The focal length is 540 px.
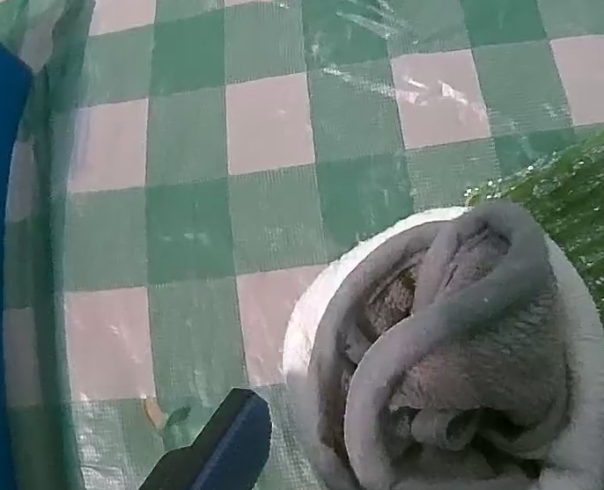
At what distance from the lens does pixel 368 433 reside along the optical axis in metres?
0.095

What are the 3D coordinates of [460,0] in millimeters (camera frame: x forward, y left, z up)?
(178, -54, 91)

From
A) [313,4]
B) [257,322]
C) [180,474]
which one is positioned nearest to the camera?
[180,474]

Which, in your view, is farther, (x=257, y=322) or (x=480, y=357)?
(x=257, y=322)

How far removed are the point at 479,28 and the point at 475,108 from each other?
0.032m

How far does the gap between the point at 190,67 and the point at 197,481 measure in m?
0.150

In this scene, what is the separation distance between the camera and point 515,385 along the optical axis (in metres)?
0.091

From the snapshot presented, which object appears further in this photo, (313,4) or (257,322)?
(313,4)

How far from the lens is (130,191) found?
180 mm

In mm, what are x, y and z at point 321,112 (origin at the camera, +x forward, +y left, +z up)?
(181, -6, 45)

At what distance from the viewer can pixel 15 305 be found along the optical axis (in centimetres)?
18.5

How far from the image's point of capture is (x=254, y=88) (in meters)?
0.187

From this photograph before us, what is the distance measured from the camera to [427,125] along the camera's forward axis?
0.572 feet

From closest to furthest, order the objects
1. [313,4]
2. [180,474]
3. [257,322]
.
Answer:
[180,474] < [257,322] < [313,4]

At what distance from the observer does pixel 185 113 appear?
187 millimetres

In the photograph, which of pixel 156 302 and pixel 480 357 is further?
pixel 156 302

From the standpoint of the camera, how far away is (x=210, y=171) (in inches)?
7.13

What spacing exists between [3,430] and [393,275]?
0.161 metres

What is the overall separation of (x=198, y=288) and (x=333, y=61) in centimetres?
9.0

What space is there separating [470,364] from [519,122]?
10.9 centimetres

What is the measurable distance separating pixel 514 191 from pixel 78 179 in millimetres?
147

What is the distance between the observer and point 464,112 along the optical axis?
17.3 cm

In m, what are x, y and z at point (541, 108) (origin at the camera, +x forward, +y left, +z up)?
(0.167, -0.080, 0.048)
